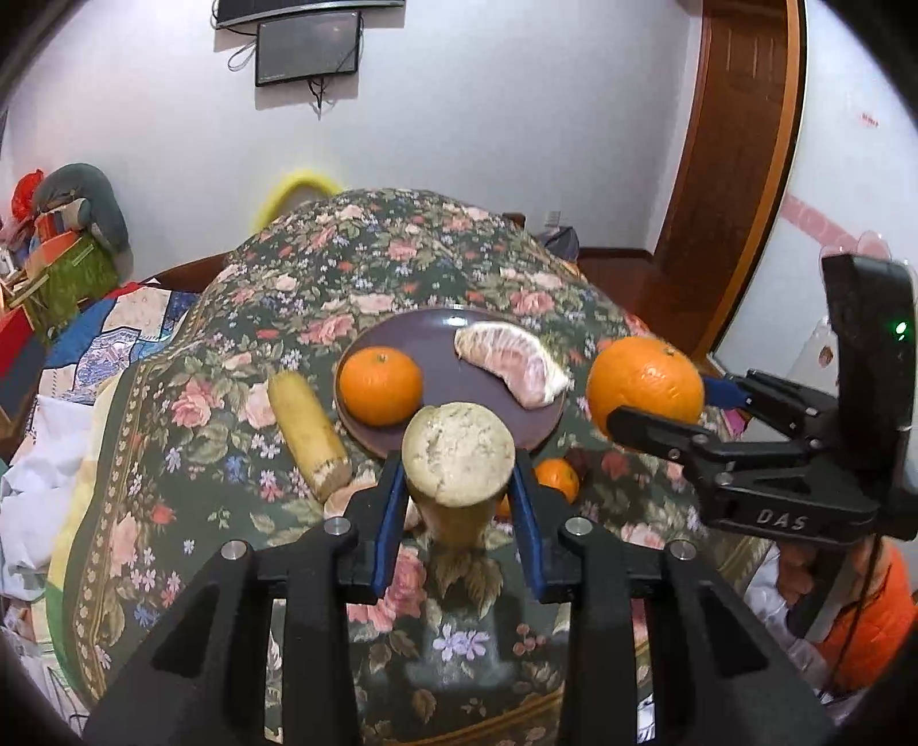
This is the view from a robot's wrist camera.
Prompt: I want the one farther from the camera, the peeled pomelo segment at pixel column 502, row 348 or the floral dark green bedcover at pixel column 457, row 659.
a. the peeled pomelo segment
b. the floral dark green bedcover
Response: a. the peeled pomelo segment

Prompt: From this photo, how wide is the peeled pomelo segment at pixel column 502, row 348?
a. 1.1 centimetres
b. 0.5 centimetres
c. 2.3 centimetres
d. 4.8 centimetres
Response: d. 4.8 centimetres

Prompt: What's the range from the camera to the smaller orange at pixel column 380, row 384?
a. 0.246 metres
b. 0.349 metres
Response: a. 0.246 metres

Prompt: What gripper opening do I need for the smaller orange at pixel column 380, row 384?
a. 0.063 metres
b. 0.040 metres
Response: a. 0.063 metres

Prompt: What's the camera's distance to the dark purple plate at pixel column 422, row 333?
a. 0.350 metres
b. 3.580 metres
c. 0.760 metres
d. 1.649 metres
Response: a. 0.350 metres

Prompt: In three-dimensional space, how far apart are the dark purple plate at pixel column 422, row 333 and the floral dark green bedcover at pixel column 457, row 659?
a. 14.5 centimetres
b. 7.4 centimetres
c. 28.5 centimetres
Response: c. 28.5 centimetres

